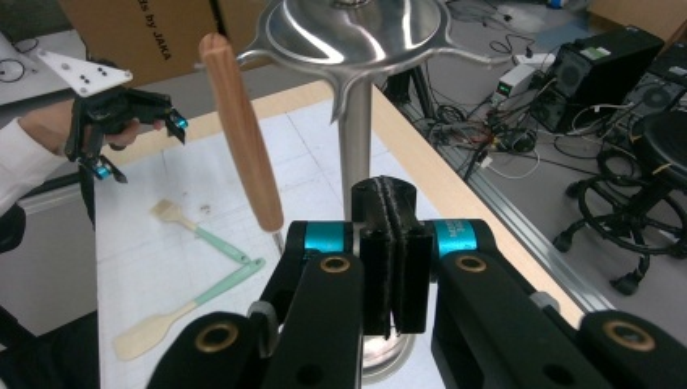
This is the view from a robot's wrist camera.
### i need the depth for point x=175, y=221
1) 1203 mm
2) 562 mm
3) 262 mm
2) 562 mm

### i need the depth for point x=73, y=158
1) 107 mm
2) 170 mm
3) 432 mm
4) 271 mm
3) 432 mm

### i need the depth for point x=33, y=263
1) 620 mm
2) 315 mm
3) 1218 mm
3) 1218 mm

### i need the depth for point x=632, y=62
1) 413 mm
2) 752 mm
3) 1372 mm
3) 1372 mm

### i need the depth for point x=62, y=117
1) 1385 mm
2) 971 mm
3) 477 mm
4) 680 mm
3) 477 mm

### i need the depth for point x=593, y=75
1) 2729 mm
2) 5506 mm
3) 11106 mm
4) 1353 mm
4) 1353 mm

